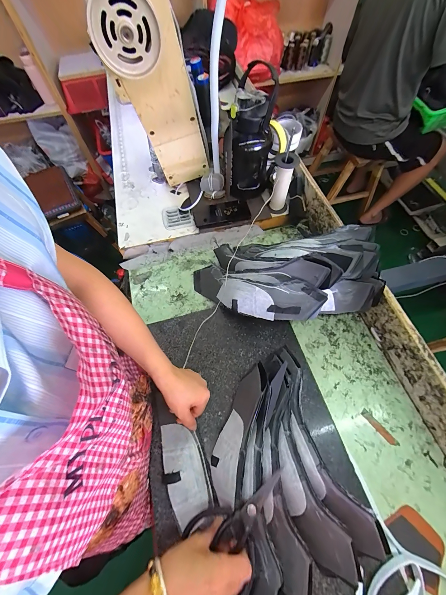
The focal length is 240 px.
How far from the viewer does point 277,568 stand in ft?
1.02

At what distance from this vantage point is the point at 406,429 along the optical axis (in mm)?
450

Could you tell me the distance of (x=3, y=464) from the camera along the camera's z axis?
16.4 centimetres

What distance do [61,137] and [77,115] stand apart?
0.809 feet

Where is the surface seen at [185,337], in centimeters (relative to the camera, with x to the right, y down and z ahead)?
(-8.1, 8.7, 51.2)

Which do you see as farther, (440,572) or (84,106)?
(84,106)

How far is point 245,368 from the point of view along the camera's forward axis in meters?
0.48

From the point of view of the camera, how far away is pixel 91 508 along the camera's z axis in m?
0.23

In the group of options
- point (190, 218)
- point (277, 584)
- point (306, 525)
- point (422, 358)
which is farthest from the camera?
point (190, 218)

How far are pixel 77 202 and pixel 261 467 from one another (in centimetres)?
130.7

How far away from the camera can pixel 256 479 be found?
1.125ft

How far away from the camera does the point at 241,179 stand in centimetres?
66.4

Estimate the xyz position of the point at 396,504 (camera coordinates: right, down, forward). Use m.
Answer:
(0.295, 0.351, 0.401)

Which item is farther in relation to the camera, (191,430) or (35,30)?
(35,30)

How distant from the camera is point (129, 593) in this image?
265 mm

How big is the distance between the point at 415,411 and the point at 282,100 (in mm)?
2494

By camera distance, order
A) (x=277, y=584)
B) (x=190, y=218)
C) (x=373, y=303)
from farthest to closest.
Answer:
(x=190, y=218) > (x=373, y=303) > (x=277, y=584)

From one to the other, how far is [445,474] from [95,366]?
60.2 centimetres

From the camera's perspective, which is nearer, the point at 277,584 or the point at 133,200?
the point at 277,584

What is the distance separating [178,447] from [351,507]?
0.27 metres

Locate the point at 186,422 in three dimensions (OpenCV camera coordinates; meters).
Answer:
(-0.062, 0.214, 0.405)

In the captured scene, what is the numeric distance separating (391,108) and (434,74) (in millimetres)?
232

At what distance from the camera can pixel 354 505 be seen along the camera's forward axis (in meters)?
0.34
